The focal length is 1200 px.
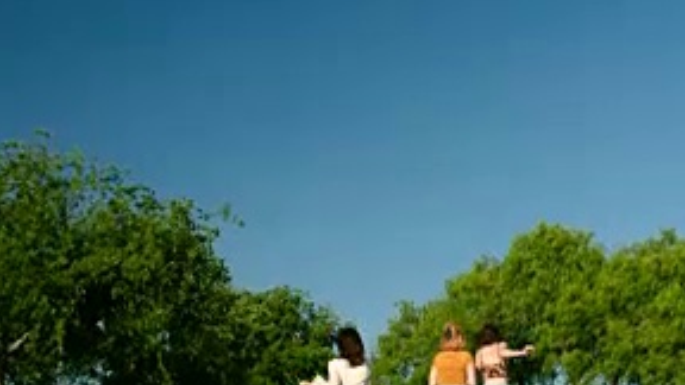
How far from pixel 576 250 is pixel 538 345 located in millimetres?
5277

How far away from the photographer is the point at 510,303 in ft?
186

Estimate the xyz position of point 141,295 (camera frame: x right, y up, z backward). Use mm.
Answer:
(-7226, -3775, -45101)

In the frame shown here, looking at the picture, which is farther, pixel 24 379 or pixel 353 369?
pixel 24 379

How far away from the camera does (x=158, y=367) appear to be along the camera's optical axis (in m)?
48.3

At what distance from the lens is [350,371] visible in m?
19.1

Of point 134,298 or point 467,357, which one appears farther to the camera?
point 134,298

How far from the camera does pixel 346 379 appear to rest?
19110 millimetres

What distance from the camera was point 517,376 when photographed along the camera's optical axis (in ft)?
188

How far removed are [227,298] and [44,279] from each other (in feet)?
31.8

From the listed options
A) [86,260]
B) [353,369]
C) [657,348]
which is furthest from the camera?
[657,348]

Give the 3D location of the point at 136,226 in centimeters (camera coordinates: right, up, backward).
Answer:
(-761, -129, -4636)

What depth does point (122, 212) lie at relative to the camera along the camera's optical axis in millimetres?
46883

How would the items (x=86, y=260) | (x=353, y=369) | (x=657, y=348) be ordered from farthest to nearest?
(x=657, y=348) → (x=86, y=260) → (x=353, y=369)

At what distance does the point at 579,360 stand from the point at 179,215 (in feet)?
63.8

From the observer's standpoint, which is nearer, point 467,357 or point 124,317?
point 467,357

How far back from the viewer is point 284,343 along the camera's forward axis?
69457mm

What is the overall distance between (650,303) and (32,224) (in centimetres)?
2718

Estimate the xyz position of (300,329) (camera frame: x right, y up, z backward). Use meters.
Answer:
(-2.37, -8.06, -71.54)

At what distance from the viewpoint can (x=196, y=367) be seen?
51661mm

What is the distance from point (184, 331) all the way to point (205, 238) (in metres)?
3.92

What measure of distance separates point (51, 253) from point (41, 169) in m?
3.81

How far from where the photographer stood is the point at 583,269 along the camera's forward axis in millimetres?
56944
